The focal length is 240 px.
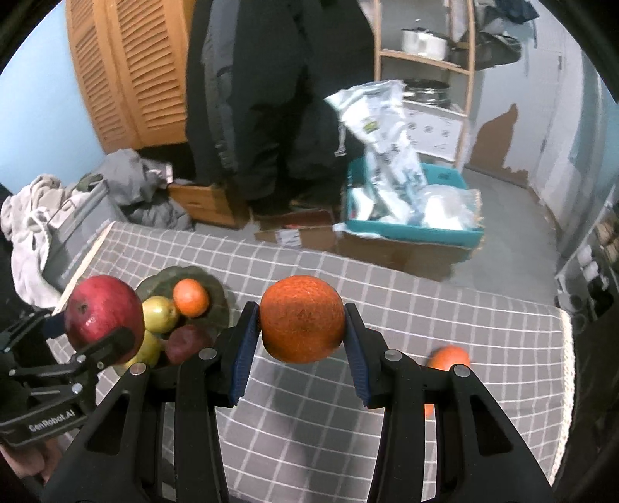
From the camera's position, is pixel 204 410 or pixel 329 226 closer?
pixel 204 410

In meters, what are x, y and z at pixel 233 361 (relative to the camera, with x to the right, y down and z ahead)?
(-0.022, 0.037, 0.072)

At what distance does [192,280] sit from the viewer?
1.196 ft

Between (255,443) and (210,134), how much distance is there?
2.277 ft

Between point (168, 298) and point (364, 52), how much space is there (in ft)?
2.583

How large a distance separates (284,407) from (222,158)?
630mm

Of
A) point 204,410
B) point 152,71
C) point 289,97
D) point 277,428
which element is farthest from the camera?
point 152,71

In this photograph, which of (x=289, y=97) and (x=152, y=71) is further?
(x=152, y=71)

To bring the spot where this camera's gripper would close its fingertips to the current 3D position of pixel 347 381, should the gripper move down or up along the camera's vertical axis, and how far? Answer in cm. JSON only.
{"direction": "down", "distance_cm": 14.3}

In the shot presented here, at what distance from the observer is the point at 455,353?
0.246 metres

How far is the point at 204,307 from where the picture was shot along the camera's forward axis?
35.8 centimetres

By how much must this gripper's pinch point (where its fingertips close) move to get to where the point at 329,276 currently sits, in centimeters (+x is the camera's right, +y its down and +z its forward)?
(4.7, 0.6, 25.3)

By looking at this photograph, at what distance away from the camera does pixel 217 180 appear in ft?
2.232

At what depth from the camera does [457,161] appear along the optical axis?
1.992ft

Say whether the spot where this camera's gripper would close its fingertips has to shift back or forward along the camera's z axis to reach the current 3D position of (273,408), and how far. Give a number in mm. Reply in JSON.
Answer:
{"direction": "forward", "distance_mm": 128}

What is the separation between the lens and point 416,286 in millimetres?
351

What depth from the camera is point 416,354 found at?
0.302 m

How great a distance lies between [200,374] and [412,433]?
0.208 ft

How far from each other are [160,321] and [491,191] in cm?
173.0

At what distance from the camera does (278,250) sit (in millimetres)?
426

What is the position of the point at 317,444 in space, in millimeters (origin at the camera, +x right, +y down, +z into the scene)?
(22, 247, 229)

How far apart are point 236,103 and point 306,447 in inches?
25.68

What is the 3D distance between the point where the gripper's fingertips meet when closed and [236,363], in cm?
6.1

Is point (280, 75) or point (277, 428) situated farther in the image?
point (280, 75)

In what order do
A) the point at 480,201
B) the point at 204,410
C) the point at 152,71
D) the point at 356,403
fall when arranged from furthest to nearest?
the point at 152,71
the point at 480,201
the point at 356,403
the point at 204,410

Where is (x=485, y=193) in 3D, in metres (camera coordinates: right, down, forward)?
(1.145, -0.350, 1.112)

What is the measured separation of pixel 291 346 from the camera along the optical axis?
3.80 inches
